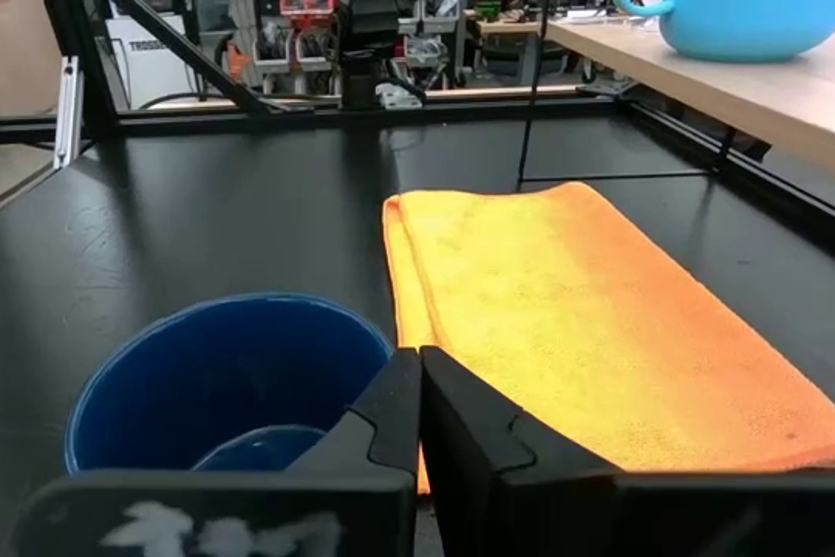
In the tool frame, the dark-blue mug at [231, 386] is offset from the fingertips by 7cm left, 7cm down and 10cm forward.
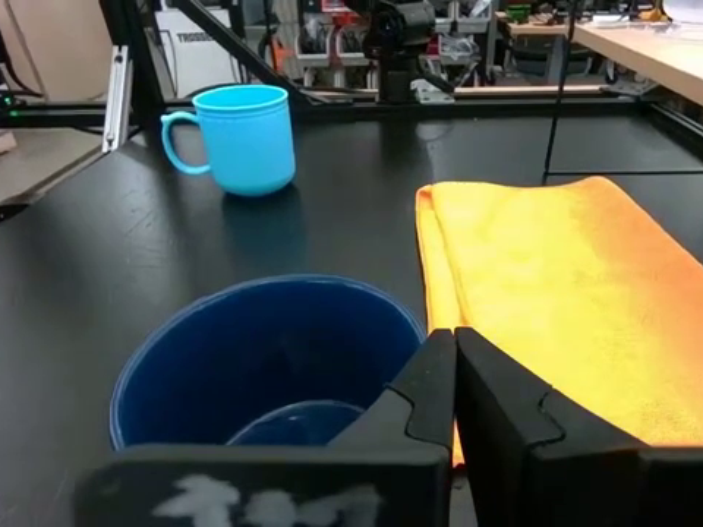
In the tool frame, the light-blue mug at [246, 138] is offset from the fingertips by 16cm left, 1cm up and 35cm forward.
